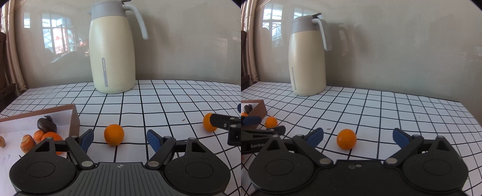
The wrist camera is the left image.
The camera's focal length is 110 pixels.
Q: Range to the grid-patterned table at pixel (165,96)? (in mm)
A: 291 millimetres
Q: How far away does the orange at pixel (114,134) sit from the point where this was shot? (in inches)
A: 6.4 inches
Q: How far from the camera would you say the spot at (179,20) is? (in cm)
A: 29.5 centimetres
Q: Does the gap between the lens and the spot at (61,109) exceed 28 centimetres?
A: no
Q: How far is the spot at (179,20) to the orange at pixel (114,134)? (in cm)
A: 45.0 centimetres
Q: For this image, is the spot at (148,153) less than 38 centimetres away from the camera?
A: yes
